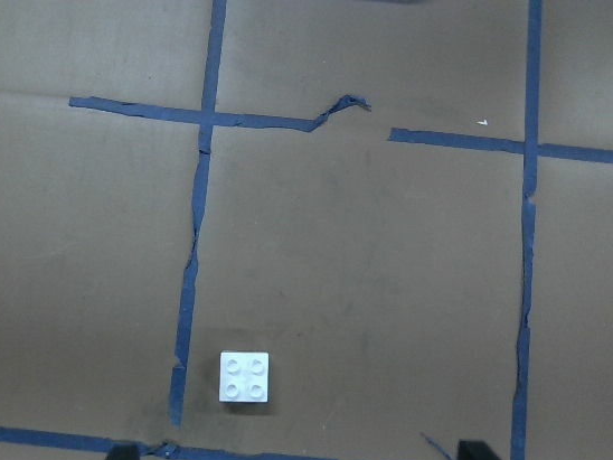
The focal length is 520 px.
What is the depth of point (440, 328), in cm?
36.5
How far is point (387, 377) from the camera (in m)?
0.361
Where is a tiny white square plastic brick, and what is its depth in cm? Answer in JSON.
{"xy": [244, 369], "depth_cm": 34.2}
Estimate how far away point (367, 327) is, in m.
0.365
